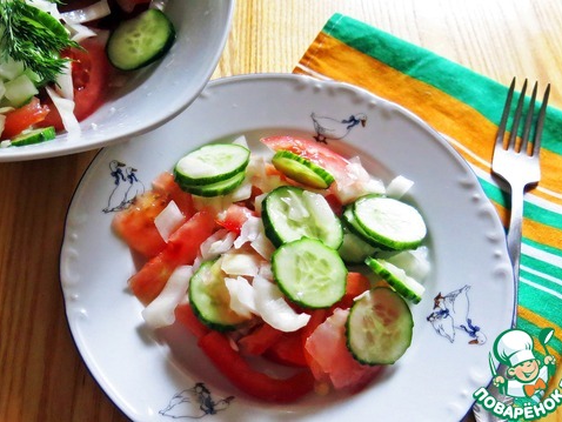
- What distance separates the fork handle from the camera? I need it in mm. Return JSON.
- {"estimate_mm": 504}
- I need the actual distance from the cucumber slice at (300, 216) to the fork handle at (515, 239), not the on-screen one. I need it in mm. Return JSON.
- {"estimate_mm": 112}
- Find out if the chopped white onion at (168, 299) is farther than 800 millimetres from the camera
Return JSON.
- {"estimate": false}
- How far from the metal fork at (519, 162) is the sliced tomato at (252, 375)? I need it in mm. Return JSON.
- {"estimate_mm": 187}
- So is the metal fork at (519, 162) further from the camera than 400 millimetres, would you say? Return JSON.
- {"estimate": true}
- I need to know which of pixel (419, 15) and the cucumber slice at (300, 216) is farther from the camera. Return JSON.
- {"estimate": "pixel (419, 15)"}
